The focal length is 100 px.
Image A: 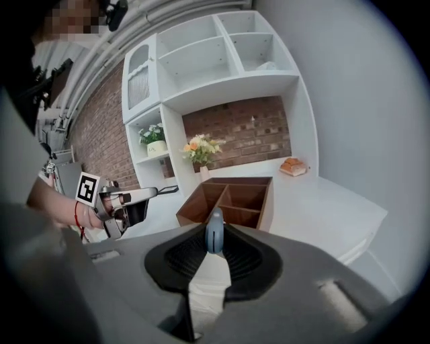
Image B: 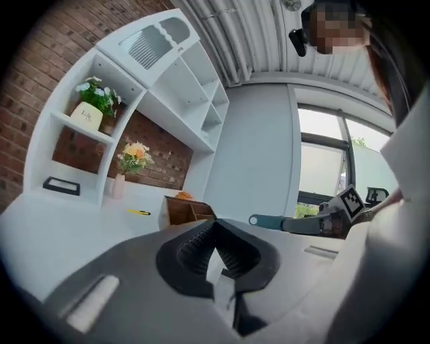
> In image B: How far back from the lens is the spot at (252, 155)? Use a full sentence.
Seen from the camera, the spot at (252, 155) lies at a depth of 1.086 m.
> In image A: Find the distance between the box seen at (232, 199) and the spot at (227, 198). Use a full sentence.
The 3D distance between the box seen at (232, 199) and the spot at (227, 198) comes to 0.017 m.
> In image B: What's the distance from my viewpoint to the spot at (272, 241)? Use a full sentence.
The spot at (272, 241) sits 0.048 m from the camera.
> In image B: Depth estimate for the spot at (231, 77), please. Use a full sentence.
The range from the camera to the spot at (231, 77) is 1.219 m.
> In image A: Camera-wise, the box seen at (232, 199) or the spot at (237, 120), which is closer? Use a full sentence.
Of the two, the box seen at (232, 199) and the spot at (237, 120), the one nearest the camera is the box seen at (232, 199).
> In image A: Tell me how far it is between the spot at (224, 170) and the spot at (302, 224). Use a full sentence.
The vector from the spot at (224, 170) to the spot at (302, 224) has a length of 0.541 m.
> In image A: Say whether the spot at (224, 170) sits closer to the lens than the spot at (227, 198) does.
no
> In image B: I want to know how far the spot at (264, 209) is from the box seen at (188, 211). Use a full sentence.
The straight-line distance between the spot at (264, 209) and the box seen at (188, 211) is 0.822 m.
